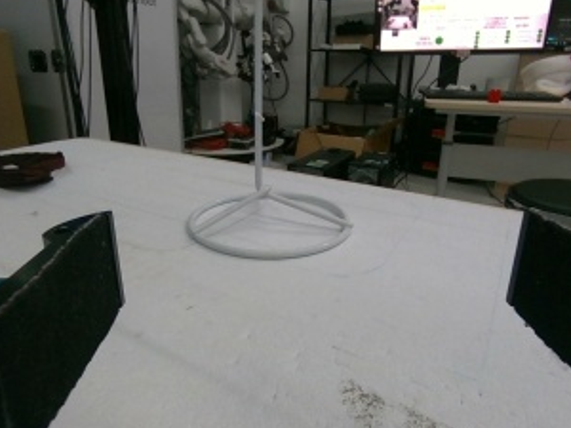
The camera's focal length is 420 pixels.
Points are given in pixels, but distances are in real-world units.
need distance the spot at pixel 147,225 to the spot at pixel 362,259 Answer: 18 cm
Next: the spot at pixel 168,4 or the spot at pixel 362,259, which is closer to the camera? Answer: the spot at pixel 362,259
Work out how far the spot at pixel 147,225 is from the camera's viewpoint. Answer: 34 cm
I'd like the distance from the camera to the spot at pixel 381,312. Answer: 23 cm
i need the depth for the spot at pixel 528,305 Answer: 8 cm
